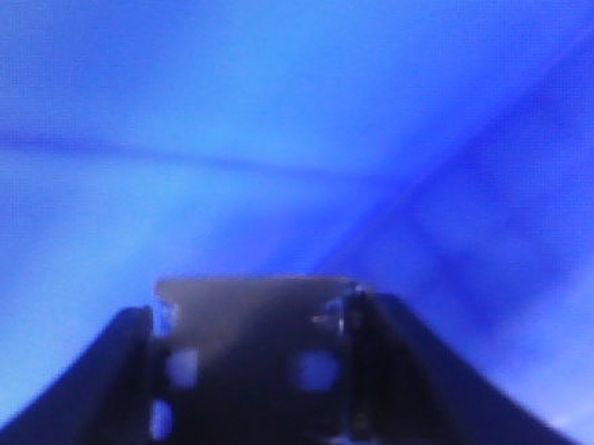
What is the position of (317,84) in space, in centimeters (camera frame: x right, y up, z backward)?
(0.4, 2.7, -12.9)

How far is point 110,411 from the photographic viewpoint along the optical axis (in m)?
0.082

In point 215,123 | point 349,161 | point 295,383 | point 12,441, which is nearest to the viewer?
point 12,441

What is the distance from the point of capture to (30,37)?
90 millimetres

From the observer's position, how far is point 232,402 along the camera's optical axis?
9.8 centimetres

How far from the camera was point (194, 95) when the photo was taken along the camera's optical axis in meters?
0.115

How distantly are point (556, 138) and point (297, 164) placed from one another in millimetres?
62

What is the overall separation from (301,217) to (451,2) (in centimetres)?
6.7

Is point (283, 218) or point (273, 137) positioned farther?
point (283, 218)

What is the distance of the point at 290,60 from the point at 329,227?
0.237 ft

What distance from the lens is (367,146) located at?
0.157 metres

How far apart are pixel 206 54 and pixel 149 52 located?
0.010 meters

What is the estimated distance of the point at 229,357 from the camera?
9.9 centimetres

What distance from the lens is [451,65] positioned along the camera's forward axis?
0.143 metres

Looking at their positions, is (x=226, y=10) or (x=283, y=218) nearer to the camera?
(x=226, y=10)

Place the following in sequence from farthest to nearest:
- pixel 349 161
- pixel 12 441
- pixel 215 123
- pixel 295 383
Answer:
pixel 349 161 > pixel 215 123 > pixel 295 383 > pixel 12 441

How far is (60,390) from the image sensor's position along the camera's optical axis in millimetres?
86

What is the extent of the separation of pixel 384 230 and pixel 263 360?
0.320 feet

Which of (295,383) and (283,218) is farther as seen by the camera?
(283,218)

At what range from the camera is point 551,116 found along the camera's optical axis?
0.161 metres

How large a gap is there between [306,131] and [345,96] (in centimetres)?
1.1

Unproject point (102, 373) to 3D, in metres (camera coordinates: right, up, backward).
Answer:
(-0.026, -0.020, -0.088)

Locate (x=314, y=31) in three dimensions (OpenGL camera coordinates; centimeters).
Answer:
(0.3, 3.4, -11.6)
